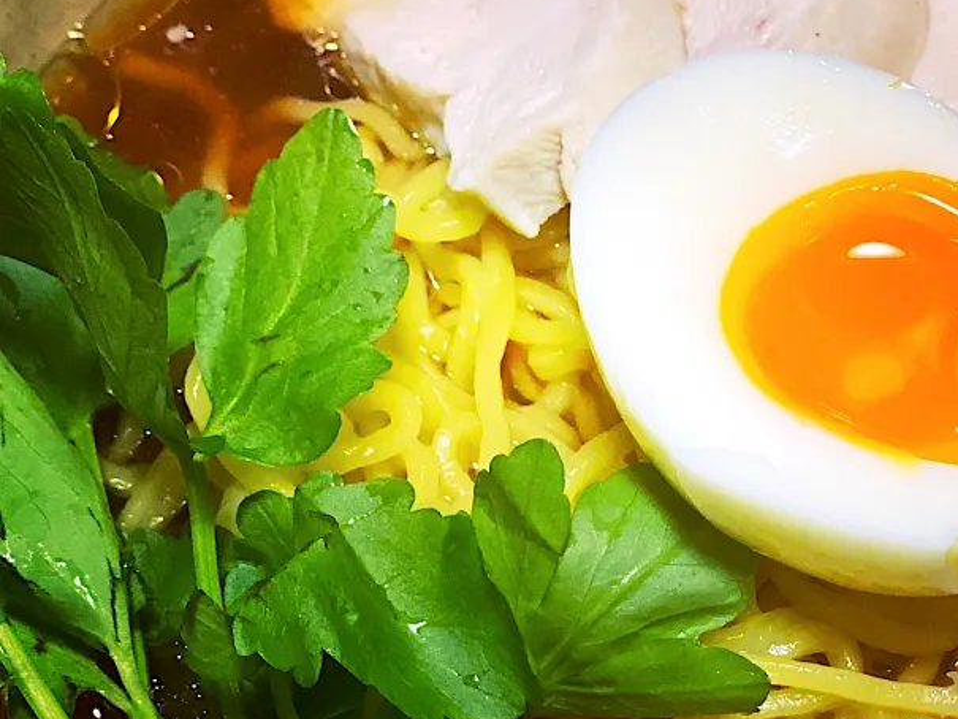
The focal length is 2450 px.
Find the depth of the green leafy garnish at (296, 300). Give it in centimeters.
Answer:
20.3 centimeters
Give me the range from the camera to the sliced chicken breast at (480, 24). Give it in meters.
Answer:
0.243 meters
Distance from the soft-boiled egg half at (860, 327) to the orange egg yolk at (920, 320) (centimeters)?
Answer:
0.5 centimeters
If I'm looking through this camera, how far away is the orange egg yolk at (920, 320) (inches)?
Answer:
8.3 inches
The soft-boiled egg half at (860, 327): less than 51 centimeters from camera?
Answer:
Yep
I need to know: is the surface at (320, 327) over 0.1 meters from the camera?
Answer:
Yep
